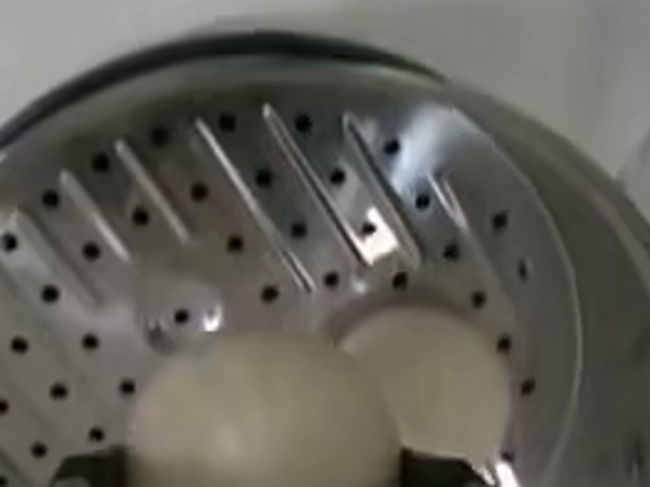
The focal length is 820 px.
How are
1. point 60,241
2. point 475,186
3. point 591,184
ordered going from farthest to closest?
point 475,186 → point 60,241 → point 591,184

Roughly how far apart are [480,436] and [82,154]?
184 mm

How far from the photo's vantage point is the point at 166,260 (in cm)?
30.5

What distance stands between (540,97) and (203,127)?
0.248m

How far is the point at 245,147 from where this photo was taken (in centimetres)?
29.7

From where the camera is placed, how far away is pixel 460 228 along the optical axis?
1.072ft

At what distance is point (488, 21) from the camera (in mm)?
456

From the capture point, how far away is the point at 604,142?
19.41 inches

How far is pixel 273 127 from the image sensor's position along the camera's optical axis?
0.973ft

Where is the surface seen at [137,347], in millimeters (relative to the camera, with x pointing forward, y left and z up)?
(314, 74, -41)

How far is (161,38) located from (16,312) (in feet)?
0.595

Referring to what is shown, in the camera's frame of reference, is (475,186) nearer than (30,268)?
No

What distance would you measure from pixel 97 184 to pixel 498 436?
0.599 feet

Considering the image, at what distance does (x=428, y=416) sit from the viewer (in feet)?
1.030

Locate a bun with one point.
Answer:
(260, 441)

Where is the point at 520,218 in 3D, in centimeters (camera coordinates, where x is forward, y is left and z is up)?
(33.0, -7.4, 0.9)

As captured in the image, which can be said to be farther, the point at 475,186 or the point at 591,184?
the point at 475,186

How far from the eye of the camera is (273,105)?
0.294 meters
